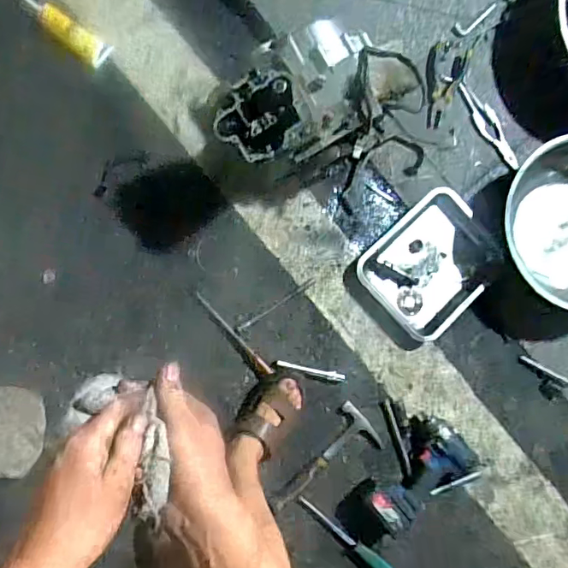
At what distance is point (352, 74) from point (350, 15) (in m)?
0.306

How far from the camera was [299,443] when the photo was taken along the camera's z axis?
3.600 ft

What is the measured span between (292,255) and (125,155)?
414 mm

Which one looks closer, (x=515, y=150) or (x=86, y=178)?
(x=86, y=178)

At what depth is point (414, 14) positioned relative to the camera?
3.833 ft

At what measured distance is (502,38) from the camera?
1.160 meters

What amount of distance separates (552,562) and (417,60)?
1.163 meters

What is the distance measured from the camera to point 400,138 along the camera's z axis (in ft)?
3.794

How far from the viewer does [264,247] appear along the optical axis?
1124 mm

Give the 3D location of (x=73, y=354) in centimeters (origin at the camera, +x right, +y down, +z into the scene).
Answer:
(-44.0, 14.8, 108.2)

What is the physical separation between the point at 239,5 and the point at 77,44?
358mm

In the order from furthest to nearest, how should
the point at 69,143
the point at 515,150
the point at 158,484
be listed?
1. the point at 515,150
2. the point at 69,143
3. the point at 158,484

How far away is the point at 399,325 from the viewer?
3.746 ft

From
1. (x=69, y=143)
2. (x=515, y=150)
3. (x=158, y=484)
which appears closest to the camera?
(x=158, y=484)

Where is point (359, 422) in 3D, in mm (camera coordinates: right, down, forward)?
(163, 298, 1114)

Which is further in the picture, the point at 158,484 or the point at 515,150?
the point at 515,150

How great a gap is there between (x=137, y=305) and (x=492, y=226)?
79.9 cm

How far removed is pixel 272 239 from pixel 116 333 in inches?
15.22

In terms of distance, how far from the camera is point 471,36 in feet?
3.852

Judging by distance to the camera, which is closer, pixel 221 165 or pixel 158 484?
pixel 158 484

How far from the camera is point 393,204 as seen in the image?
45.79 inches

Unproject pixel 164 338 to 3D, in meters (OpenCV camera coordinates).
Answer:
(-0.253, 0.115, 1.095)

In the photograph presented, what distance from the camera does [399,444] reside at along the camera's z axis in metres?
1.118
